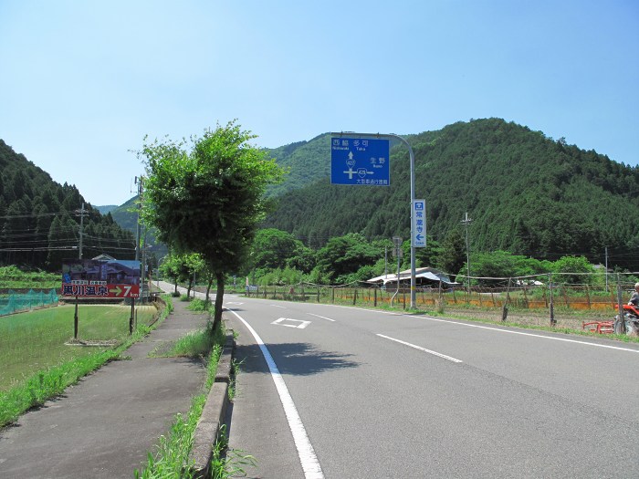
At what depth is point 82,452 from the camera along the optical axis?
440 cm

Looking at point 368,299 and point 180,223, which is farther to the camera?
point 368,299

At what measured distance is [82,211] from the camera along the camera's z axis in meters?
67.7

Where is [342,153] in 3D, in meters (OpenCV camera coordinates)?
(0.92, -3.40, 19.12)

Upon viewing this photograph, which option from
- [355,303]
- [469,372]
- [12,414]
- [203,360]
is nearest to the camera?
[12,414]

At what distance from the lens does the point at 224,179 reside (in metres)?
10.4

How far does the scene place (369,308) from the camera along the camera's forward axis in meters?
25.8

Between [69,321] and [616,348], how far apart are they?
2125 centimetres

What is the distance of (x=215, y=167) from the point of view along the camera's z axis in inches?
408

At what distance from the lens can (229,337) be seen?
11320mm

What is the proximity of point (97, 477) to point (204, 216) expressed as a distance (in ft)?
23.2

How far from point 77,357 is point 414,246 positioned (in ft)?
47.2

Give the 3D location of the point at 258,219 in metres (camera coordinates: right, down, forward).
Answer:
(-1.43, -0.47, 11.38)

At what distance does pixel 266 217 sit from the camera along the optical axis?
11.8m

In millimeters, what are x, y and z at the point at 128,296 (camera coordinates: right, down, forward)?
(-6181, 1859, 15617)

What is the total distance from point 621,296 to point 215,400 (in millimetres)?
11089

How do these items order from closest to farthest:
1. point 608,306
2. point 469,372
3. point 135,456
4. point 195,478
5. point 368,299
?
point 195,478 → point 135,456 → point 469,372 → point 608,306 → point 368,299

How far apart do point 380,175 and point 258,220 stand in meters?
9.00

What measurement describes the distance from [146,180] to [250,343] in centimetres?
475

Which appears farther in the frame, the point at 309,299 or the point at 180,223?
the point at 309,299

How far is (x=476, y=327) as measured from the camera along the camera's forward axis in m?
13.8

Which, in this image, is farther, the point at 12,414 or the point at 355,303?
the point at 355,303

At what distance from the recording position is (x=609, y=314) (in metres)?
20.1
